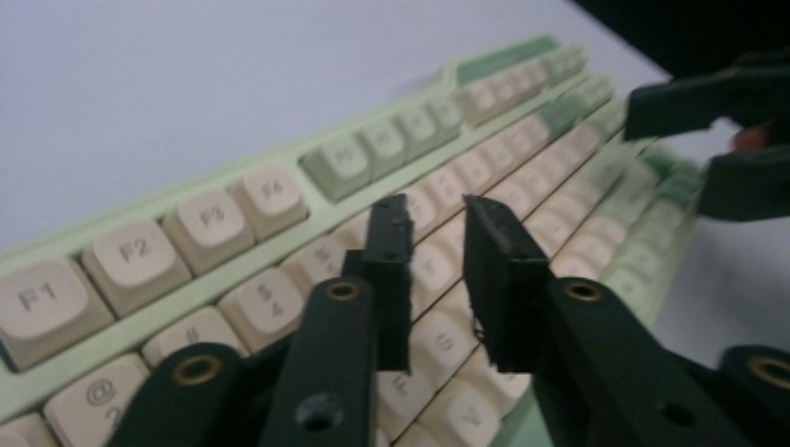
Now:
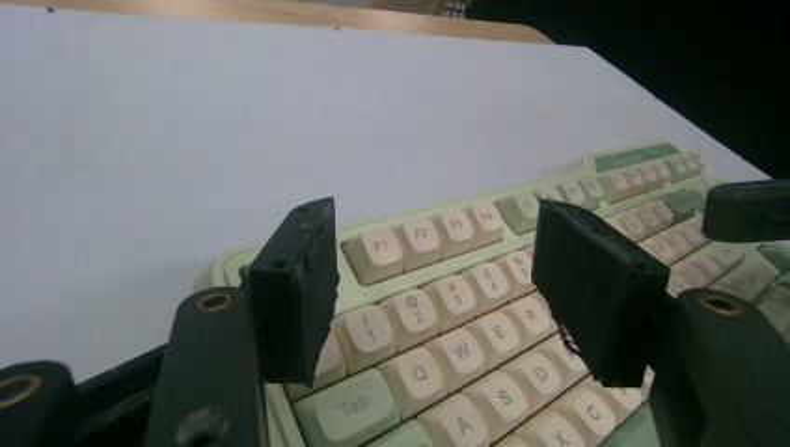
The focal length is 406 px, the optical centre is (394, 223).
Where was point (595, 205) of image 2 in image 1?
[452, 135]
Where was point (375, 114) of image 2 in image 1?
[145, 32]
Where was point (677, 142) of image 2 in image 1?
[560, 31]
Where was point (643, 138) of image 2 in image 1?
[525, 30]
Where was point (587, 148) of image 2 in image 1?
[459, 49]
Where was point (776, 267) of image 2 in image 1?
[657, 173]
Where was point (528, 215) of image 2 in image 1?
[345, 173]
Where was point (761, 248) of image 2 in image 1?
[640, 155]
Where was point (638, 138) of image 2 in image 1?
[519, 30]
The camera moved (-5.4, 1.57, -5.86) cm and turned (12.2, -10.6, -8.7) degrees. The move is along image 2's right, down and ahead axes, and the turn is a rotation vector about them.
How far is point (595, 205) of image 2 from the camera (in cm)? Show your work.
Same point in image 1: (452, 135)
Lens distortion: small
Without the rotation = (452, 135) rotated by (-12.2, 10.6, 8.7) degrees = (536, 236)
Shift in x = 536 - 595 = -59 px
Pixels from centre = 536 - 394 = 142 px
Depth = (focal length · move right - pixels from centre · move ahead) / shift = (406 · (-5.4) - 142 · (-5.86)) / (-59) = (-2192.4 - (-832.12)) / (-59) = -1360.28 / (-59) = 23.1 cm
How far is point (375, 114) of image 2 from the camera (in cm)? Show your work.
Same point in image 1: (145, 32)
Lens distortion: small
Without the rotation = (145, 32) rotated by (-12.2, 10.6, 8.7) degrees = (273, 115)
Shift in x = 273 - 375 = -102 px
Pixels from centre = 273 - 394 = -121 px
Depth = (focal length · move right - pixels from centre · move ahead) / shift = (406 · (-5.4) - (-121) · (-5.86)) / (-102) = (-2192.4 - 709.06) / (-102) = -2901.46 / (-102) = 28.4 cm
